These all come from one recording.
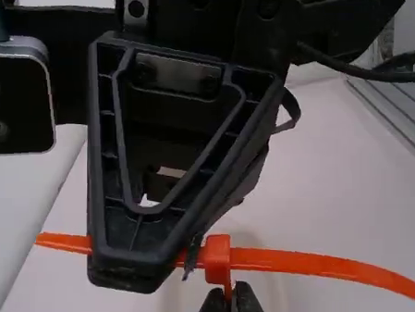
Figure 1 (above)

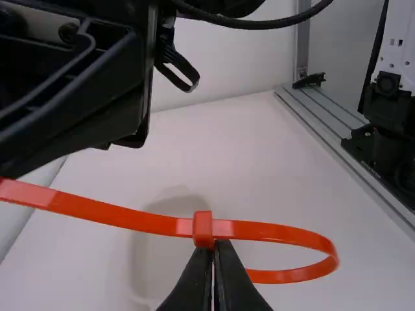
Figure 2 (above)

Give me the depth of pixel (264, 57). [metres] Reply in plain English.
It's 0.851 m away.

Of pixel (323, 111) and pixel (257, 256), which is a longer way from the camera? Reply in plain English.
It would be pixel (323, 111).

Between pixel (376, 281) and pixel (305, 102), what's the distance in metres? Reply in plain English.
roughly 0.521 m

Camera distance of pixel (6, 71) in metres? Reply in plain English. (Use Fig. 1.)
0.136 m, roughly.

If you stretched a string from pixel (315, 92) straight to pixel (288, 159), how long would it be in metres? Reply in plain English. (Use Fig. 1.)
0.290 m or so.

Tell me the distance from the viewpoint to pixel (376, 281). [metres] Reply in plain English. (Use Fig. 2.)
Estimated at 0.327 m.

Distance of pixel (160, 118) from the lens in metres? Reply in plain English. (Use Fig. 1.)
The camera is 0.123 m from pixel (160, 118).

